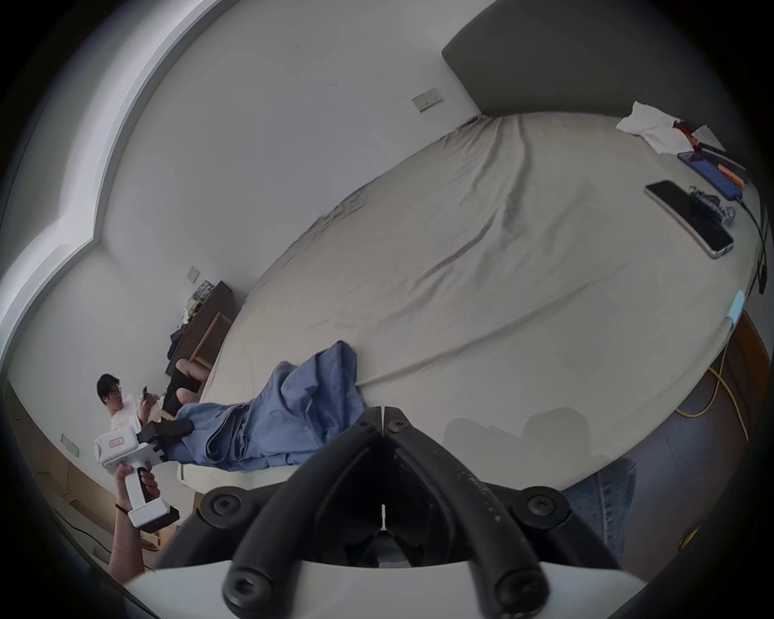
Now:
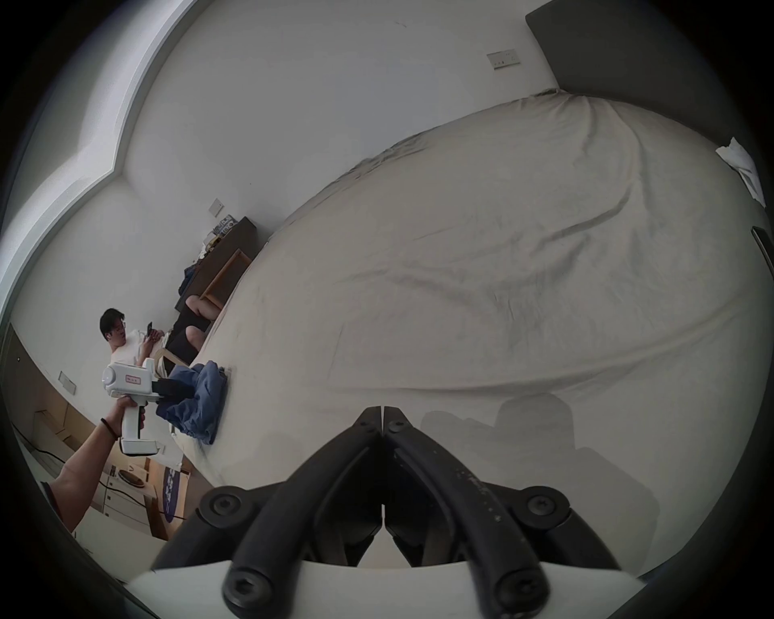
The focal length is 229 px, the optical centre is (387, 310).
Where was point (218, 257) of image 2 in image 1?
[201, 321]
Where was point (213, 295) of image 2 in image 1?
[201, 357]
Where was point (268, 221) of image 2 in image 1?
[242, 283]
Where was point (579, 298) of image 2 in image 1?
[433, 314]
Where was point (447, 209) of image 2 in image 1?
[367, 265]
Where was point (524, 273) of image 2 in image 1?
[403, 305]
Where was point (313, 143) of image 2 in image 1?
[273, 208]
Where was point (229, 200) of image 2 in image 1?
[204, 267]
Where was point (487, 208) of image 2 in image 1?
[391, 260]
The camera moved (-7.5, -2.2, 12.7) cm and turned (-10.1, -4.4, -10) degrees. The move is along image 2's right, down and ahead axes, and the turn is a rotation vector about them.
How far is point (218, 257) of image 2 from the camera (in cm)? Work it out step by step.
In image 1: (201, 321)
Lens distortion: too large to triangulate
Estimated depth ≈ 122.4 cm
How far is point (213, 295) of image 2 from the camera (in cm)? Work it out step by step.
In image 1: (201, 357)
Lens distortion: too large to triangulate
Estimated depth ≈ 116.1 cm
